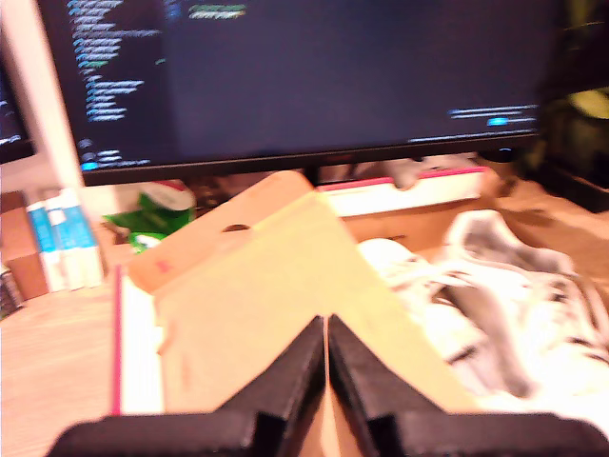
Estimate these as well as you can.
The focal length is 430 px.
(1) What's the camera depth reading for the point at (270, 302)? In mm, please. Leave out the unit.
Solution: 365
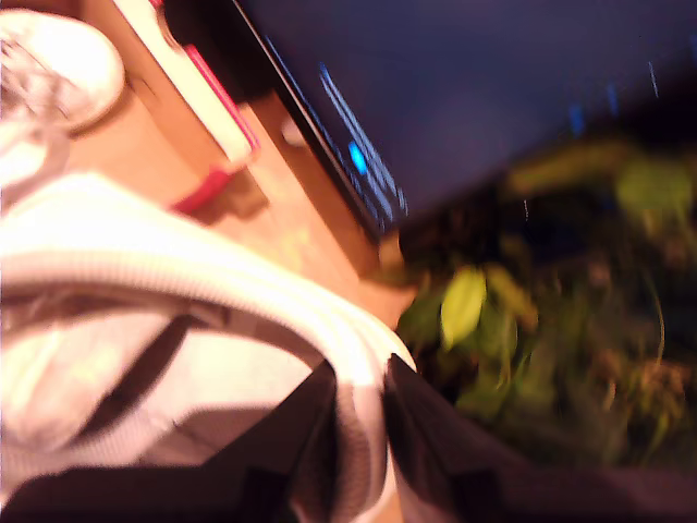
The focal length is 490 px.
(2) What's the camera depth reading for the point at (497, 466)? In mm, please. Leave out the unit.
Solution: 77
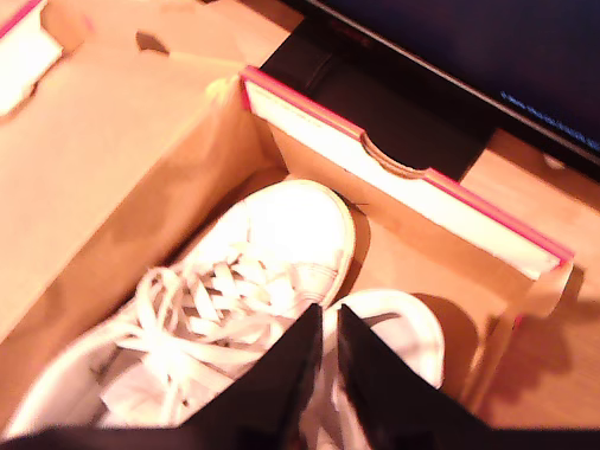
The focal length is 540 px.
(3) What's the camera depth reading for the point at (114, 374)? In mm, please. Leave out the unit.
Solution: 303
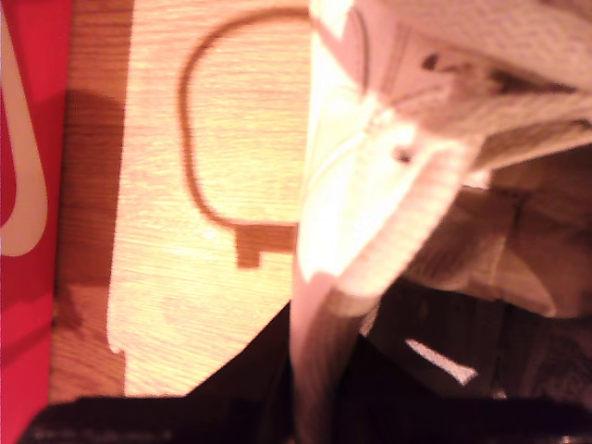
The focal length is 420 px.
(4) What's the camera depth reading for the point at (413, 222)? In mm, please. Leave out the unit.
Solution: 64
